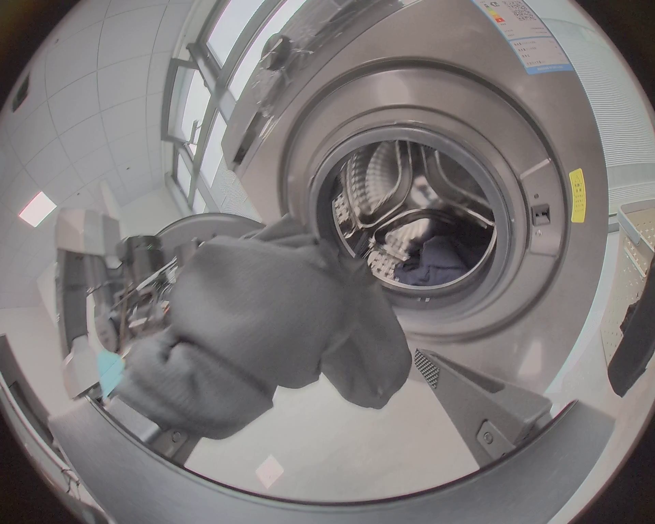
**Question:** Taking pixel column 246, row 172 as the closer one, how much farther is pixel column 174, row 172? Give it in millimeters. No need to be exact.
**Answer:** Roughly 2274 mm

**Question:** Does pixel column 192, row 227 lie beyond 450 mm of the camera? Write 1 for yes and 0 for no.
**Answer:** 0

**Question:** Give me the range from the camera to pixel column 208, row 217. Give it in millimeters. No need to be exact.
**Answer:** Roughly 297 mm

